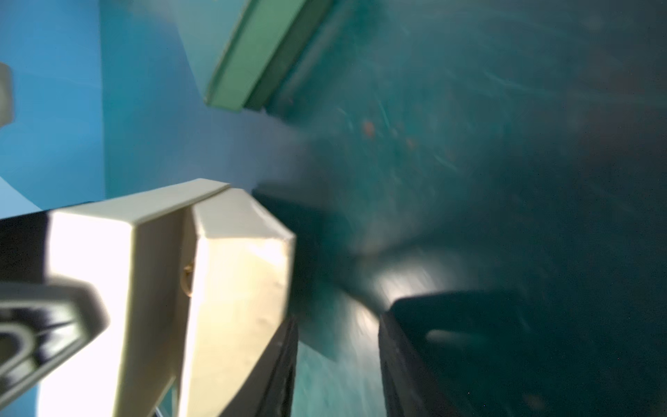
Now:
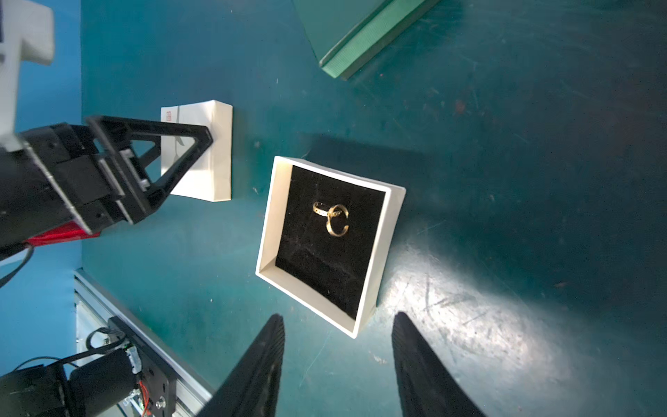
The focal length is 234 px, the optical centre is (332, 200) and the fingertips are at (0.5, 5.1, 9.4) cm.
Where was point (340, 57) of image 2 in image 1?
[226, 91]
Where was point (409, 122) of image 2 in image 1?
[318, 155]
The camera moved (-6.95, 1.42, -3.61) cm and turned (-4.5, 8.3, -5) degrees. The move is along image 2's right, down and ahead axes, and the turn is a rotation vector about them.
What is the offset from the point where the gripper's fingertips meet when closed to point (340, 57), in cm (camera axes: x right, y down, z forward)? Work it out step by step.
Match in image 1: (226, 91)
Lens distortion: small
Without the rotation = (226, 91) rotated by (4.5, -8.3, 5) degrees = (188, 46)
Parallax in x = 188 - 340 = -152 px
Pixels from centre = 188 - 332 = -144 px
Depth = (focal length × move right - pixels from centre × move ahead) / parallax = (234 × (-6.95) - (-144) × (-3.61)) / (-152) = (-1626.3 - 519.84) / (-152) = -2146.14 / (-152) = 14.1 cm
Right of the camera ≈ 0.5 cm
Down from the camera ≈ -8.0 cm
Offset = (right, down, depth) - fingertips = (0.5, -8.0, 14.1) - (0.5, 5.1, 9.4) = (0.0, -13.1, 4.7) cm
Between the fingers? no
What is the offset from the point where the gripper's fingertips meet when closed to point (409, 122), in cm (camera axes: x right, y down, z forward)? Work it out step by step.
Match in image 1: (318, 155)
Lens distortion: small
Without the rotation = (318, 155) rotated by (4.5, -8.3, 5) degrees = (288, 132)
Parallax in x = 288 - 409 = -121 px
Pixels from centre = 288 - 332 = -44 px
Depth = (focal length × move right - pixels from centre × move ahead) / parallax = (234 × (-6.95) - (-44) × (-3.61)) / (-121) = (-1626.3 - 158.84) / (-121) = -1785.14 / (-121) = 14.8 cm
Right of the camera ≈ 4.9 cm
Down from the camera ≈ -4.6 cm
Offset = (right, down, depth) - fingertips = (4.9, -4.6, 14.8) - (0.5, 5.1, 9.4) = (4.4, -9.7, 5.4) cm
Between the fingers? no
